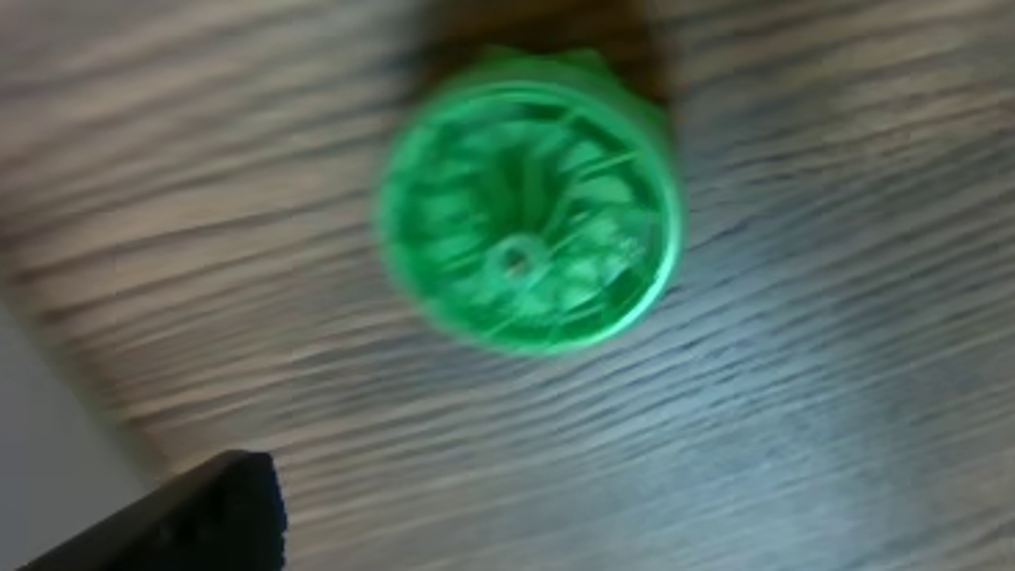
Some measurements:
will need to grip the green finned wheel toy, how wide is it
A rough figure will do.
50 mm
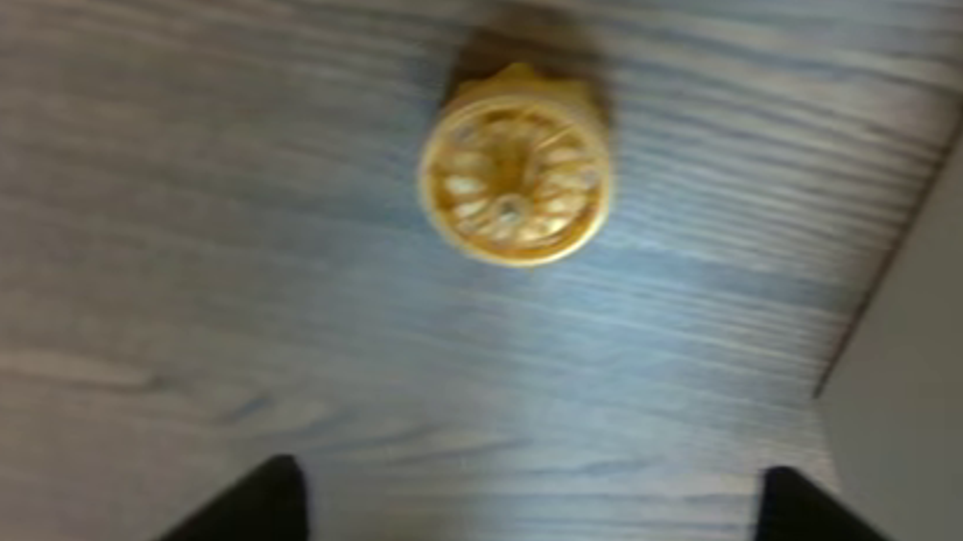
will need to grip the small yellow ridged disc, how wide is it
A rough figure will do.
48 mm
